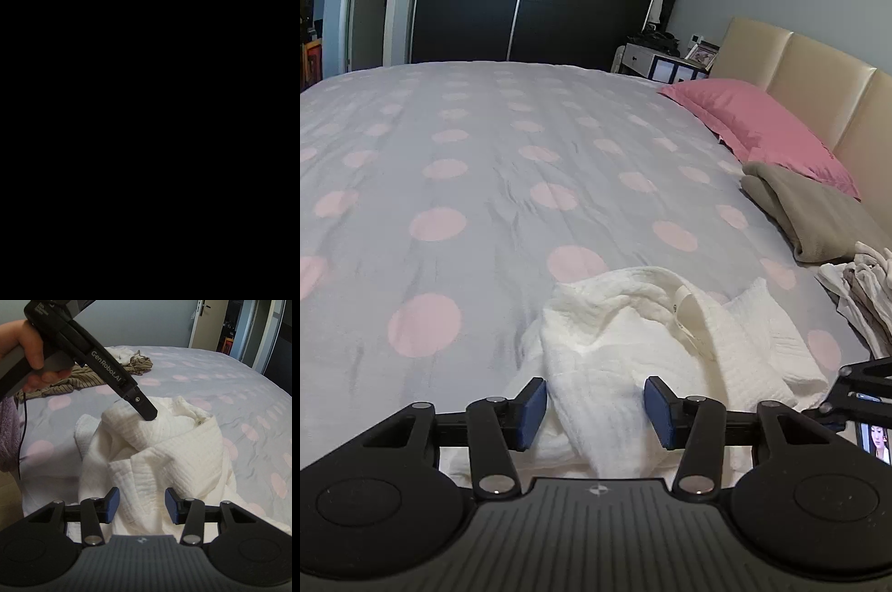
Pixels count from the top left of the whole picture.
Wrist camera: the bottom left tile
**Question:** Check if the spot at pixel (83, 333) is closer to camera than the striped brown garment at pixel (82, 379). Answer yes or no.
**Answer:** yes

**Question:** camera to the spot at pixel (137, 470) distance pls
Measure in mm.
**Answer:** 156 mm

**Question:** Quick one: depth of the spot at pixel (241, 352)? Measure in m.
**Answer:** 2.715 m

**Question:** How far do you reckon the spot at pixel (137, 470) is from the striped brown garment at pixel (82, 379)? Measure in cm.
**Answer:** 35.4 cm

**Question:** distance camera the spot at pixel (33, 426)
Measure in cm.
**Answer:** 28.0 cm

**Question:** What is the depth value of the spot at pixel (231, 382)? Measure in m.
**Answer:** 0.615 m

